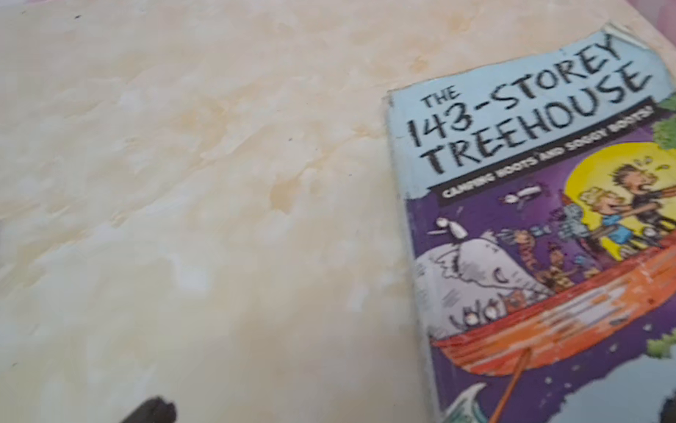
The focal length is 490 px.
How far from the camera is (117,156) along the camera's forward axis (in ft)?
0.929

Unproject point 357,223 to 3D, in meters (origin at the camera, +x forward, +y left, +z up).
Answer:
(0.230, -0.011, -0.004)

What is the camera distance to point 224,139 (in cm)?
27.8

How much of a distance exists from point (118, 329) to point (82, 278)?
0.112 ft

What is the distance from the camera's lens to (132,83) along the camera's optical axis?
32.2 centimetres

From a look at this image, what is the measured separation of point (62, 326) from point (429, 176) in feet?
0.521

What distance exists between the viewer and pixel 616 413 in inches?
5.58

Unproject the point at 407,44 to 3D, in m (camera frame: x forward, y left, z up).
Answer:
(0.303, -0.045, 0.100)

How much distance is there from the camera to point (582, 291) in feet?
0.535

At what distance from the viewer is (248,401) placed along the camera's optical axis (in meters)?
0.193

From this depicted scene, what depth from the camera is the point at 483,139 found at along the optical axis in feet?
0.699

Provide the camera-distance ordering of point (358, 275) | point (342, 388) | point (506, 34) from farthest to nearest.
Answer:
1. point (506, 34)
2. point (358, 275)
3. point (342, 388)

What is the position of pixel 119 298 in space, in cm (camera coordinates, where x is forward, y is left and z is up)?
(22.9, 8.8, -3.2)

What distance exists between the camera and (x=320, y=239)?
228 mm

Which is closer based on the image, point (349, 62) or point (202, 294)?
point (202, 294)

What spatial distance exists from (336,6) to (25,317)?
0.793 feet

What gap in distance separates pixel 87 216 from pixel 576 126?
233 millimetres

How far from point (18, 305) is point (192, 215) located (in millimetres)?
74

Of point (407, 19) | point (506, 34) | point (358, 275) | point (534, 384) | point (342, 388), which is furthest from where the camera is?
point (407, 19)

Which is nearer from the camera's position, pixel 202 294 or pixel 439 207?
pixel 439 207

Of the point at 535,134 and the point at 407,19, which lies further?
the point at 407,19

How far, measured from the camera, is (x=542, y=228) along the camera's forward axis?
7.06 inches

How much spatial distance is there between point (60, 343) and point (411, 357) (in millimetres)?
138
